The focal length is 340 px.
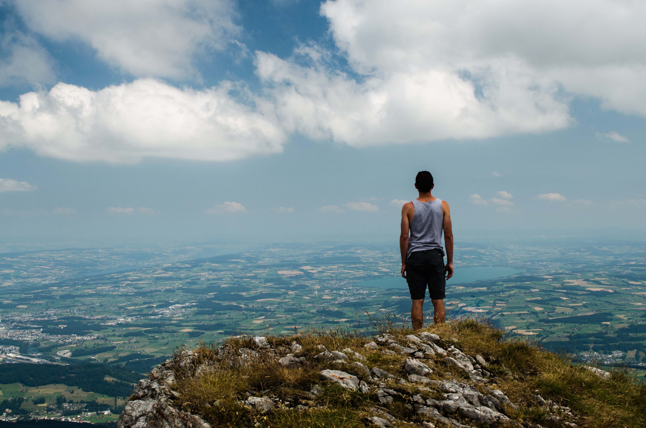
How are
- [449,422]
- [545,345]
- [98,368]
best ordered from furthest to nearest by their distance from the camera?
1. [98,368]
2. [545,345]
3. [449,422]

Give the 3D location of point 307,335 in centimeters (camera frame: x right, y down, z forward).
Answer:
(-29, 235, 654)

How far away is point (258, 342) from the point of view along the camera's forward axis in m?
6.56

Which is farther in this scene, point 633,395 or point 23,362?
point 23,362

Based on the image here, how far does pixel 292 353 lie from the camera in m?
5.93

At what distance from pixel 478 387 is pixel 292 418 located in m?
2.86

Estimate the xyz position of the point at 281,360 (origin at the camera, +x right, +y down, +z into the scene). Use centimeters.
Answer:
(-67, 238, 549)

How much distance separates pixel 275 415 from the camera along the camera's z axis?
4.04m

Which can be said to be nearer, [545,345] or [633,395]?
[633,395]

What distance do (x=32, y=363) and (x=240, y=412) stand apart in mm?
84653

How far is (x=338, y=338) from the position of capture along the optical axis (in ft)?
21.0

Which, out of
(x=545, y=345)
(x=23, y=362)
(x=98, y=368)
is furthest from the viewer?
(x=23, y=362)

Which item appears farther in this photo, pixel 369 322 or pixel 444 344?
pixel 369 322

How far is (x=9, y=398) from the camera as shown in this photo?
48.0 metres

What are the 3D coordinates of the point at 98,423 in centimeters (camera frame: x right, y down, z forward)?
(-2445, 2278, 3684)

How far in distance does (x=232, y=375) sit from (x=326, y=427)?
79.9 inches

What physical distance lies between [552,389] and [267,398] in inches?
173

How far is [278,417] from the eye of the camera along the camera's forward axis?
157 inches

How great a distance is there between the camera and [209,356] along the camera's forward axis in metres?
6.03

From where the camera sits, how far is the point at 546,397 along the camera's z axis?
5.12m

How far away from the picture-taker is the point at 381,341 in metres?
6.38

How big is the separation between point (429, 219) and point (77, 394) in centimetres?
6188

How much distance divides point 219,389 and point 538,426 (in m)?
4.06
